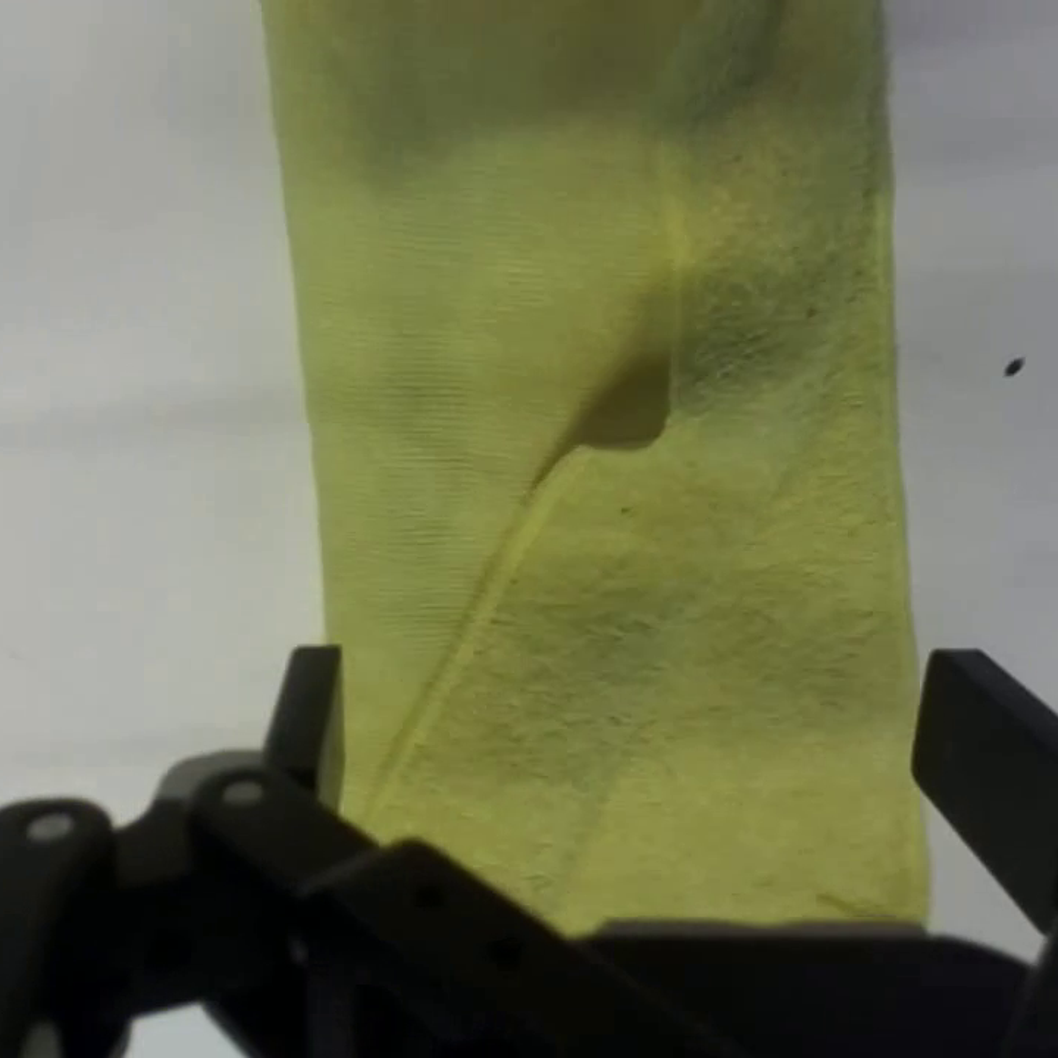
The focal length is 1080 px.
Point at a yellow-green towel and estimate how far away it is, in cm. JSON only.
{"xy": [585, 174], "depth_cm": 24.5}
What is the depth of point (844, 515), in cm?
26.7
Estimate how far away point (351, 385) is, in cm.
26.7
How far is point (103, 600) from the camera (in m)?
0.297
